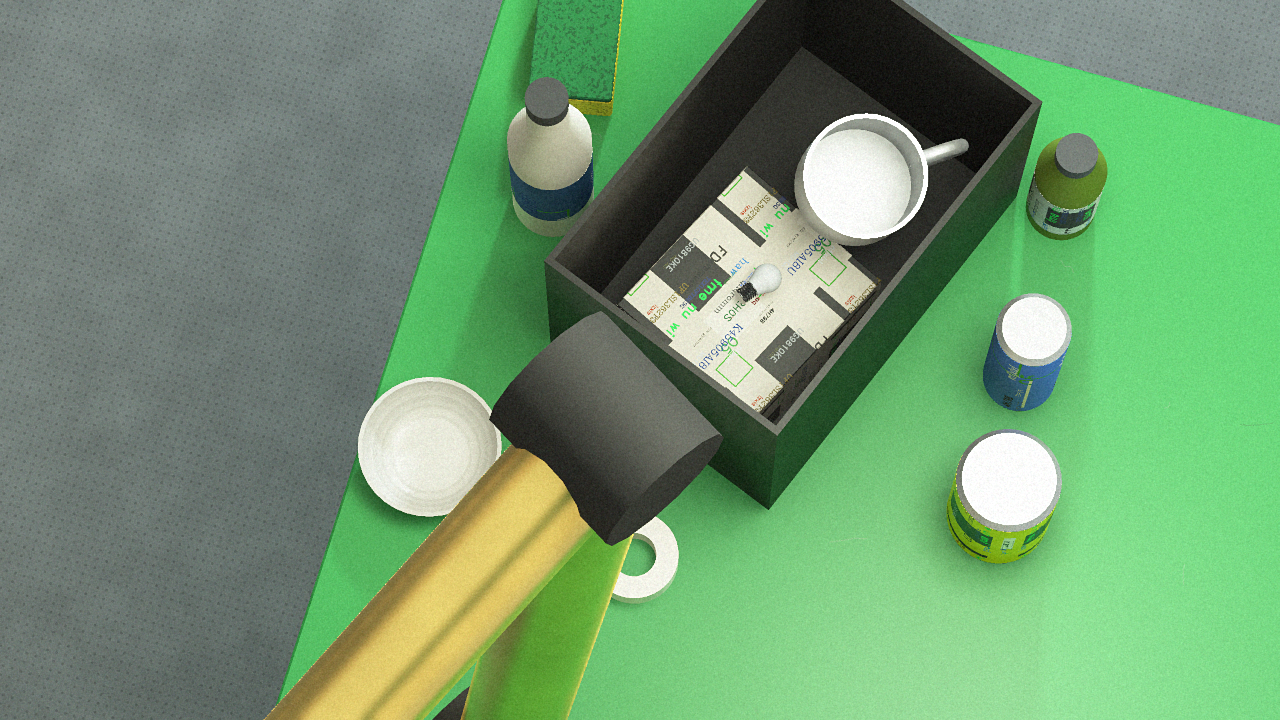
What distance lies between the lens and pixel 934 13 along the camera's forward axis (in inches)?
160.35

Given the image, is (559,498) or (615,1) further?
(615,1)

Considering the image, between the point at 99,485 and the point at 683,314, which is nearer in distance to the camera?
the point at 683,314

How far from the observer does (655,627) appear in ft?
10.347

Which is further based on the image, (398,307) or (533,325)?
(398,307)

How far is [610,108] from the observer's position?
3237mm

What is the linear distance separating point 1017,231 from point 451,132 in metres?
0.936

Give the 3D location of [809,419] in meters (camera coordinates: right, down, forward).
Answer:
(0.117, 0.041, 3.050)

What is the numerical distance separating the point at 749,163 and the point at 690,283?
0.148 m

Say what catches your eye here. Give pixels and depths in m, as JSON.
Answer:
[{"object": "bottle", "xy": [1066, 187], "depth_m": 3.130}]

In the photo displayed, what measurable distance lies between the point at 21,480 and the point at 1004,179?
1.194m

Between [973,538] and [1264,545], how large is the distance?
22.1 centimetres

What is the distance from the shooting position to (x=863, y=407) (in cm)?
319.6

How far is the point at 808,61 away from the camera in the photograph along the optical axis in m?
3.262

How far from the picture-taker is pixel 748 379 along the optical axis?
122.60 inches

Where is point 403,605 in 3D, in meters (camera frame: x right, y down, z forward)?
(-0.127, 0.132, 2.359)

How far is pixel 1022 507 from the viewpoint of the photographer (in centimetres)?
306.3

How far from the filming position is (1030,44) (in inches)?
160.04
